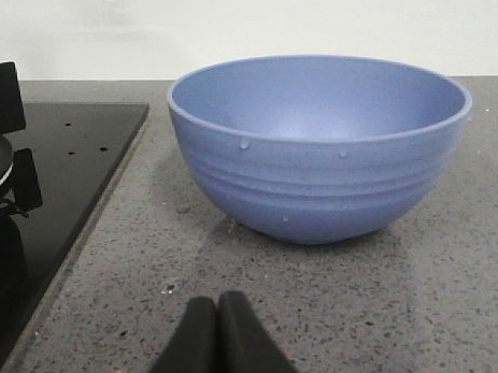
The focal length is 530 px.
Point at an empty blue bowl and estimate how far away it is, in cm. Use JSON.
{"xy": [321, 143], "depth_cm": 19.7}
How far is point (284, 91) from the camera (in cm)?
33.3
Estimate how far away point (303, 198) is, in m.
0.216
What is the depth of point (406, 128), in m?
0.304
